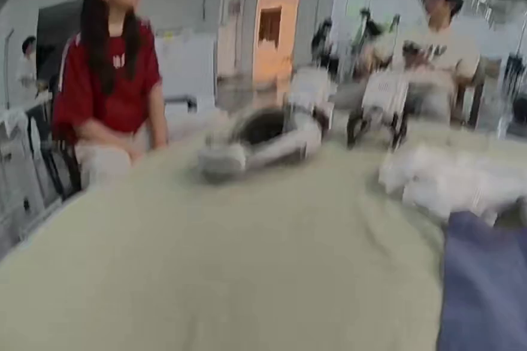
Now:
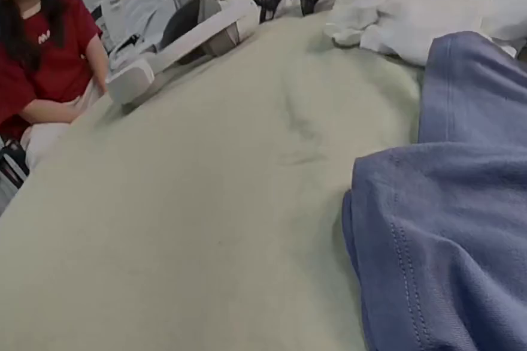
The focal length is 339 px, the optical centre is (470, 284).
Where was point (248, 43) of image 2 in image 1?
[314, 163]
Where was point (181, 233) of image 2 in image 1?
[315, 289]
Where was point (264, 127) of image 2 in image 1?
[354, 242]
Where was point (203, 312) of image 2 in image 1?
[341, 328]
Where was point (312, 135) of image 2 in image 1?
[386, 255]
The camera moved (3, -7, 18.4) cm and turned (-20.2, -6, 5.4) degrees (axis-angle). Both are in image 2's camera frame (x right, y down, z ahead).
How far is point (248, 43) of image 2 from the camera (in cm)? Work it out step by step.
Same point in image 1: (314, 163)
Lens distortion: too large to triangulate
Depth ≈ 33.1 cm
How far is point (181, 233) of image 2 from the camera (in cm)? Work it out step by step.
Same point in image 1: (315, 289)
Lens distortion: too large to triangulate
Depth ≈ 14.2 cm
